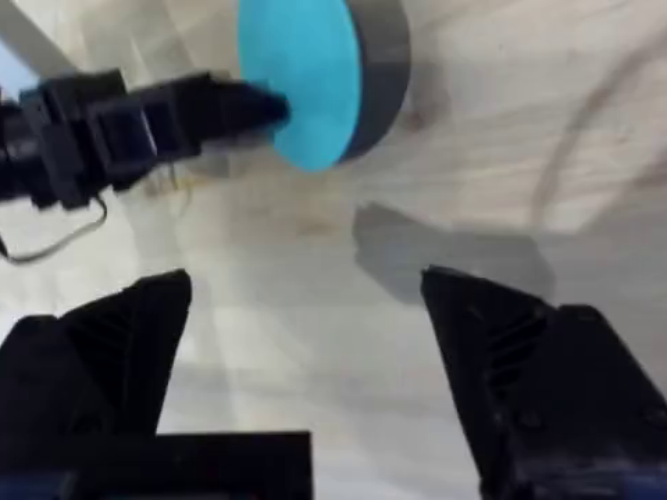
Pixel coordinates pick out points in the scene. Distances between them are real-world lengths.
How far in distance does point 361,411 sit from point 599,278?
0.161 metres

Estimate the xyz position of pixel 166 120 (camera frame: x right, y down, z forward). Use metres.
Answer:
(-0.086, -0.067, 0.254)

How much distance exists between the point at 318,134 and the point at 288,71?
0.041 m

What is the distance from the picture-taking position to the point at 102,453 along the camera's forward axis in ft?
0.334

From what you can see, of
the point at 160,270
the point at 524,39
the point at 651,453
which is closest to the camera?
the point at 651,453

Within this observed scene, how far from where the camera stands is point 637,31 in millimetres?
211

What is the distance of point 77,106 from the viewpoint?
9.76 inches

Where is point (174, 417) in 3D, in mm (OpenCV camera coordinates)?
(-139, 146, 438)

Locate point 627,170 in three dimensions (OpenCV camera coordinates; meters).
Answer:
(0.124, -0.034, 0.222)

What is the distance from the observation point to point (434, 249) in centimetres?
27.7

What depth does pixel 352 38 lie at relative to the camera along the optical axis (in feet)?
0.781

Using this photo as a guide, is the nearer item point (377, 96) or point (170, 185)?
point (377, 96)

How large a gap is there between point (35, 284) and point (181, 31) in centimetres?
34.7

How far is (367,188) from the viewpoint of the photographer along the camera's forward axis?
0.292 meters

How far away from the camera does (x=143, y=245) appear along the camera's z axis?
417 millimetres

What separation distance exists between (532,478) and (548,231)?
161 millimetres

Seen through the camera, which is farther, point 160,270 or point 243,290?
point 160,270

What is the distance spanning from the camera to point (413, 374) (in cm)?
29.9

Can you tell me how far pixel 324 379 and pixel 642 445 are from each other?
0.796 ft

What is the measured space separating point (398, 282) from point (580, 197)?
0.103 meters

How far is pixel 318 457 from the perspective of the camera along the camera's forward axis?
1.152 feet

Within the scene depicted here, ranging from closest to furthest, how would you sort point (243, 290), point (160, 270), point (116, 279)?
point (243, 290) < point (160, 270) < point (116, 279)
